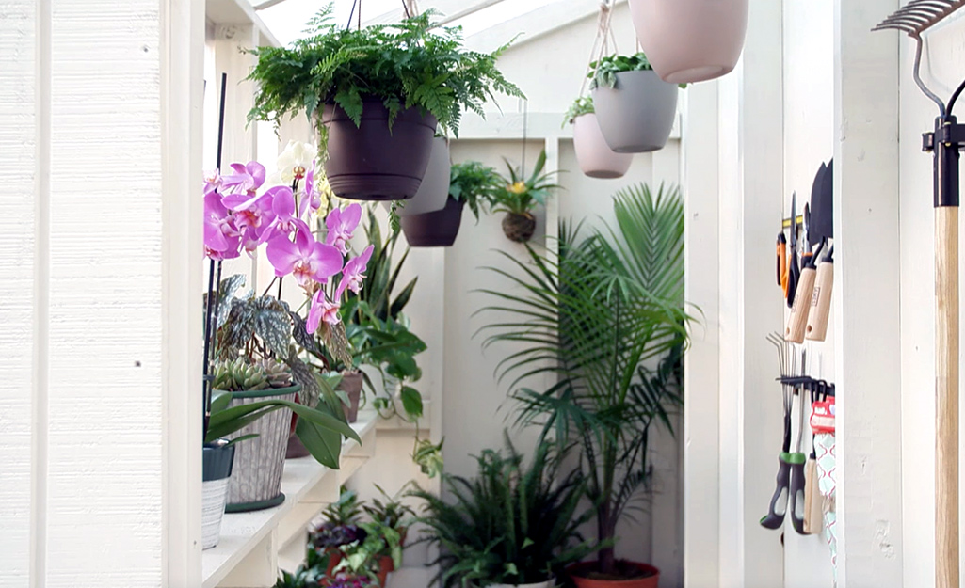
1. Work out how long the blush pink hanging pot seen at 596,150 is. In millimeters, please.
202 millimeters
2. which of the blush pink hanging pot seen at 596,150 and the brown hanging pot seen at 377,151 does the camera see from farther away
The blush pink hanging pot
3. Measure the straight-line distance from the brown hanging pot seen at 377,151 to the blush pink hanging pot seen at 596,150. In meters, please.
1.20 meters
